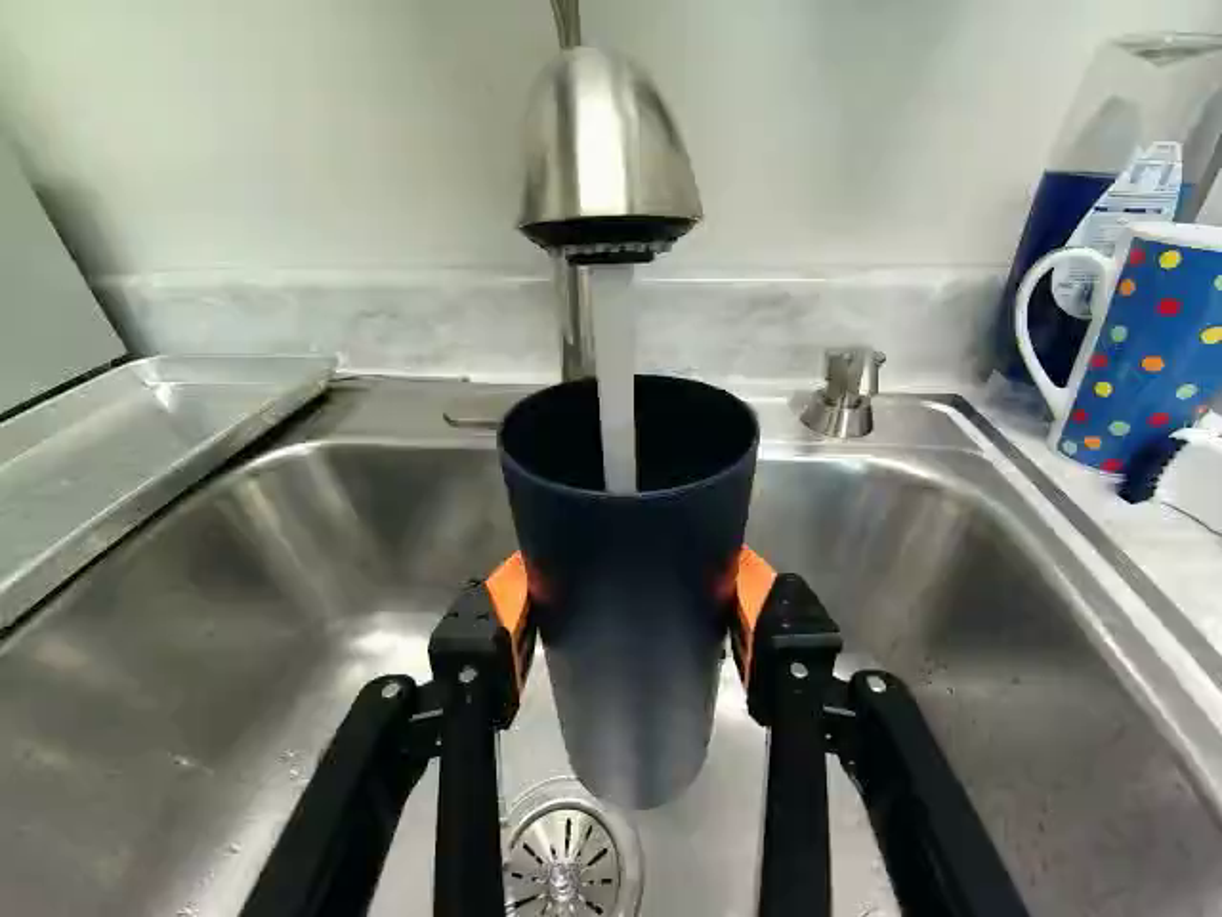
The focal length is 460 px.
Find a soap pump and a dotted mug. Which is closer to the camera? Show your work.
Soap pump: at (842, 392), depth ≈ 33.6 cm
Dotted mug: at (1146, 344), depth ≈ 25.6 cm
Comparison: 25.6 < 33.6
Answer: dotted mug
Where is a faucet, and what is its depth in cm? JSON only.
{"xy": [608, 153], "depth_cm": 11.2}
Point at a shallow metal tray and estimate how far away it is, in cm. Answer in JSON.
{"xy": [144, 459], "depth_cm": 42.8}
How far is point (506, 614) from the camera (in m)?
0.14
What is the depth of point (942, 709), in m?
0.31
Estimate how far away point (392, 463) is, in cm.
37.3
